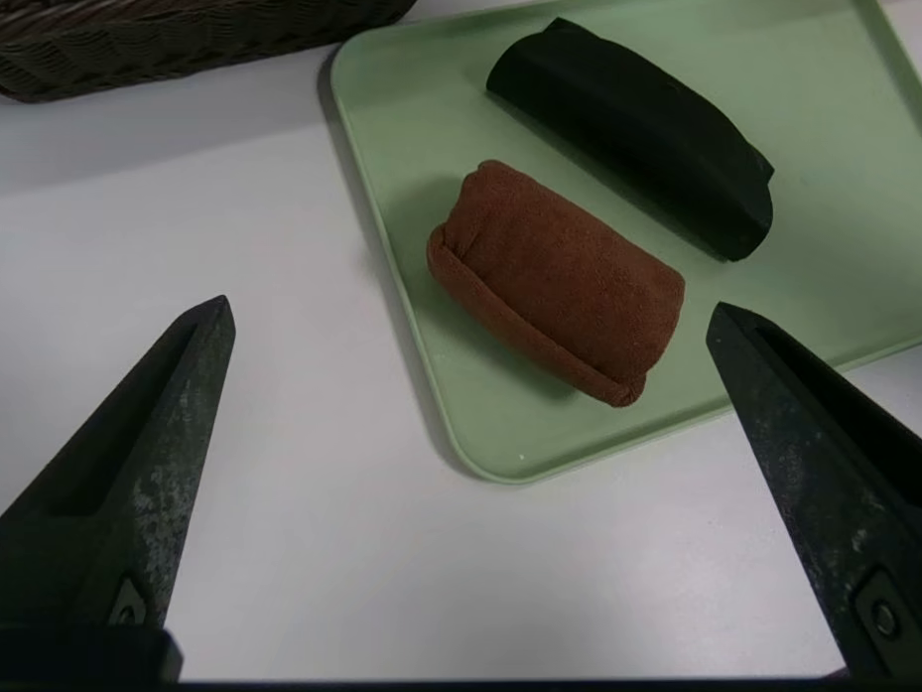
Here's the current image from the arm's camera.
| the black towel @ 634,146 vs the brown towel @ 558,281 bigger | black towel |
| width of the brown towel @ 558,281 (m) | 0.07 |
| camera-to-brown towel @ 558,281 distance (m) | 0.29 |
